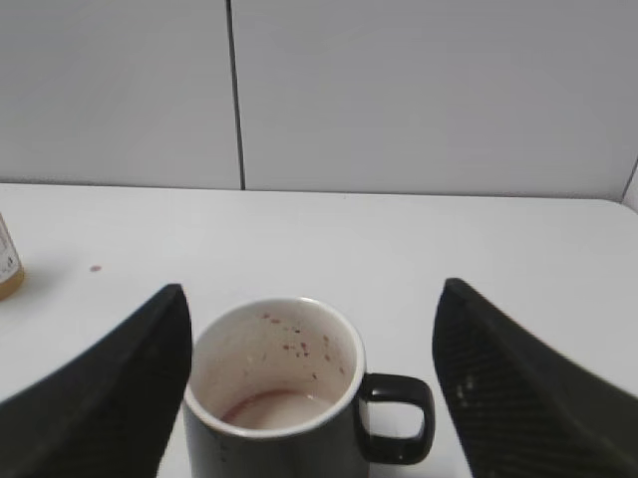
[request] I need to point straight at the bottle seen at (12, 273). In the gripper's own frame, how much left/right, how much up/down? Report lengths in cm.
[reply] left: 22.3 / down: 11.5
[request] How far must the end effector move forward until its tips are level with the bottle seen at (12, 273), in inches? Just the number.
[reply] 8.9
